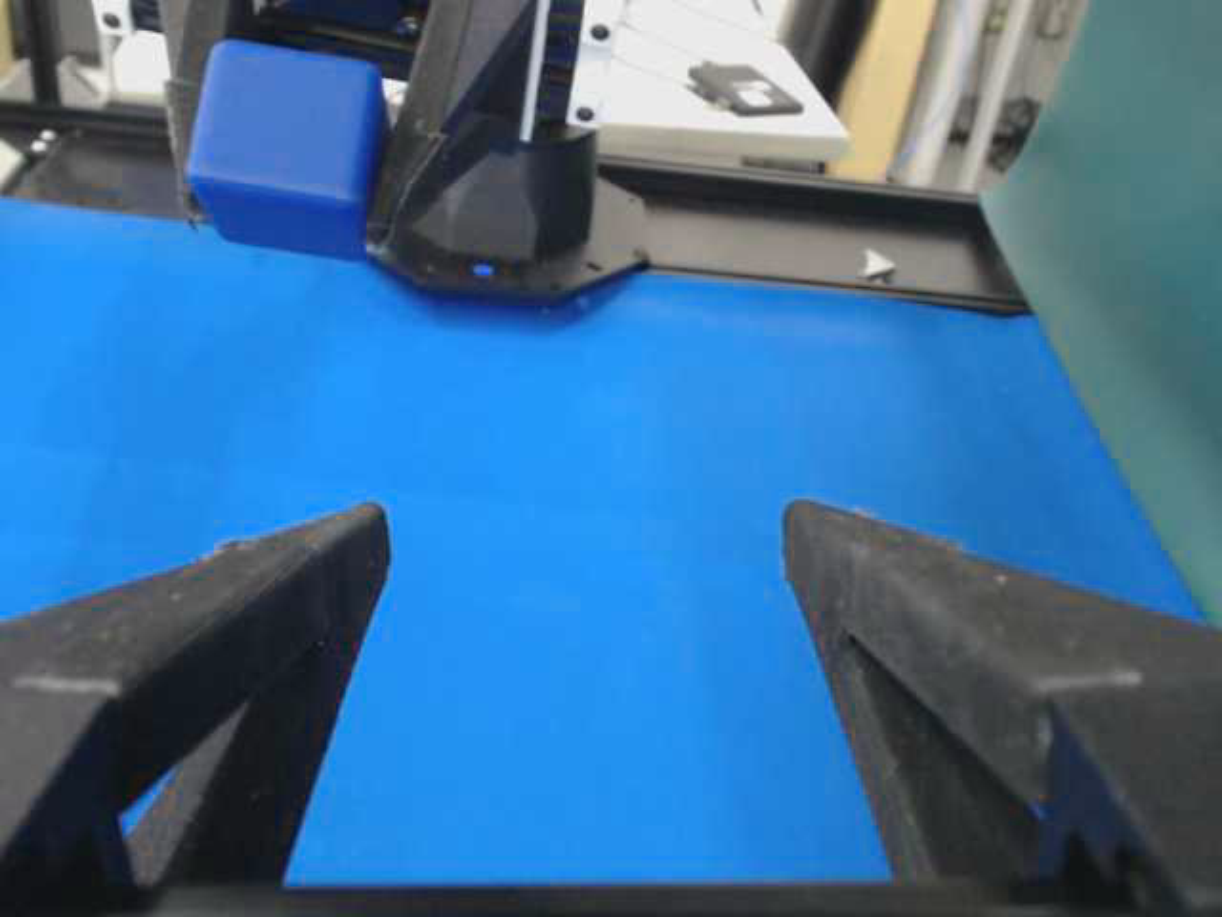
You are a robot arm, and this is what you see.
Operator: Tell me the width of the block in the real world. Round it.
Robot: I'd estimate 4 cm.
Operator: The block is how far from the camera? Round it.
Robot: I'd say 28 cm.
